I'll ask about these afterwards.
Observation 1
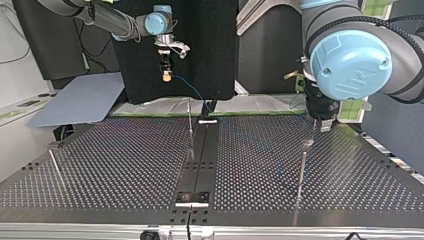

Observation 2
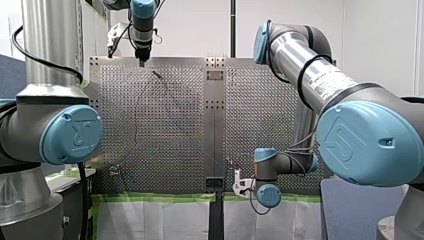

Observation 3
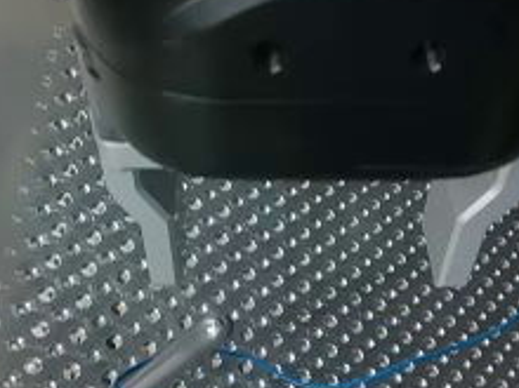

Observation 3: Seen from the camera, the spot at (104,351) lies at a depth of 388 mm.
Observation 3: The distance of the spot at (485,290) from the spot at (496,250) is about 42 mm.
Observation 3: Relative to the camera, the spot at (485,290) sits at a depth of 541 mm.
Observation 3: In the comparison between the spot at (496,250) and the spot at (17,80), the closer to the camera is the spot at (17,80).
